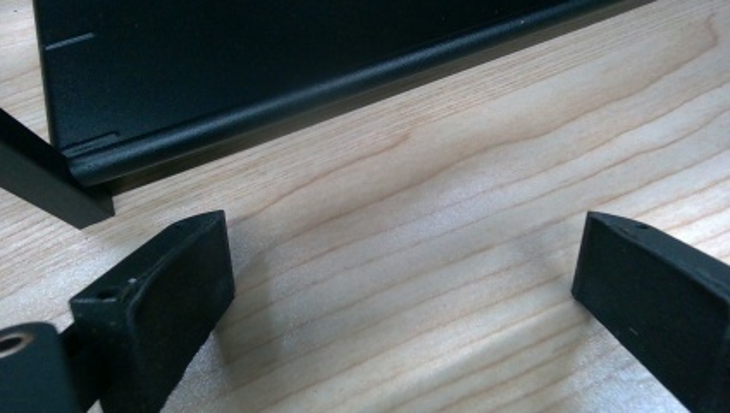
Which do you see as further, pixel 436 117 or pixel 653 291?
pixel 436 117

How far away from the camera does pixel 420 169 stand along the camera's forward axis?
13.3 centimetres

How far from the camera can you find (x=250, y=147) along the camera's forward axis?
0.455ft

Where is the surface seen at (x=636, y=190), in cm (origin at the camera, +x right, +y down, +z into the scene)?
(9.5, -0.6, 13.0)

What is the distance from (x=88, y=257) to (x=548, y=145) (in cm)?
16.3

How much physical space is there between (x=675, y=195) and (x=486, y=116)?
0.070 m

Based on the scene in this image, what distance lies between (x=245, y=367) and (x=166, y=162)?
0.079 m

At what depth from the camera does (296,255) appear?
4.68 inches

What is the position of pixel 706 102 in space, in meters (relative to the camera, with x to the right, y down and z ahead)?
(0.136, -0.042, 0.148)

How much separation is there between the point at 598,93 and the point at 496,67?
4.1cm

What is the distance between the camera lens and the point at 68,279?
115 mm

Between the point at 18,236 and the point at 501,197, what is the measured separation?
0.162m

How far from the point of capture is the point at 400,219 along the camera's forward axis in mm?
125

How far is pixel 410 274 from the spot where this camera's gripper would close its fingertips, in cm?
1.5

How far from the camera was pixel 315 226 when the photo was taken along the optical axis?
0.124 meters

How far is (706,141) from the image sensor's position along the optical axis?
0.455ft

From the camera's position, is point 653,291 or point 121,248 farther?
point 121,248

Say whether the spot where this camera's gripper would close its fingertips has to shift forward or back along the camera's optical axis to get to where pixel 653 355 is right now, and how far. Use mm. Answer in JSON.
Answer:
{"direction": "back", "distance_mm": 40}

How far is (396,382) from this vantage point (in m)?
0.103

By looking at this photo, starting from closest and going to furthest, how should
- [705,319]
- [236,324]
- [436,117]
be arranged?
[705,319] → [236,324] → [436,117]

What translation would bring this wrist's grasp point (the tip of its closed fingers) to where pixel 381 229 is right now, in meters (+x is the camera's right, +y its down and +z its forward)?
(-0.004, 0.000, 0.009)

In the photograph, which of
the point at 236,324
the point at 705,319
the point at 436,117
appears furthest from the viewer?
the point at 436,117

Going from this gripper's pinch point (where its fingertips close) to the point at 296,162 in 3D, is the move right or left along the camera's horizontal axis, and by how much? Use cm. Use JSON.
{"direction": "left", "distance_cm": 3.4}

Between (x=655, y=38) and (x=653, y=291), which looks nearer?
(x=653, y=291)

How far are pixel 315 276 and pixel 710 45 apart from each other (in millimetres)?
196

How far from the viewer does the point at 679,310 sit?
67 mm

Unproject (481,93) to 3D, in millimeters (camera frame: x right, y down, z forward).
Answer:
(47, -46, 150)
